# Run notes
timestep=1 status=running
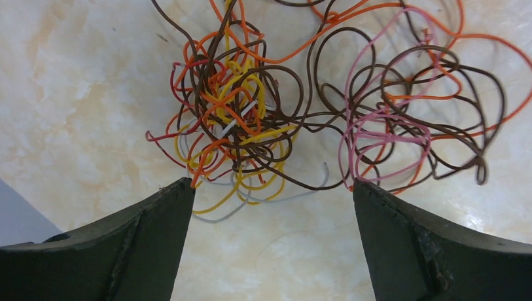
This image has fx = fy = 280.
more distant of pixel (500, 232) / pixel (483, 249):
pixel (500, 232)
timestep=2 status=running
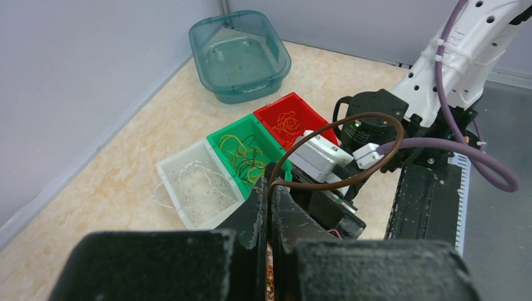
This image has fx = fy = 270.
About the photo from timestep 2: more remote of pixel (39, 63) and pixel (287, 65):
pixel (287, 65)
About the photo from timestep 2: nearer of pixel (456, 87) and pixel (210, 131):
pixel (456, 87)
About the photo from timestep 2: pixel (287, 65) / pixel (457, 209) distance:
0.512 metres
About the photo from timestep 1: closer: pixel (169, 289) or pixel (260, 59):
pixel (169, 289)
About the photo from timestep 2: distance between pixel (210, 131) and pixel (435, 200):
0.545 metres
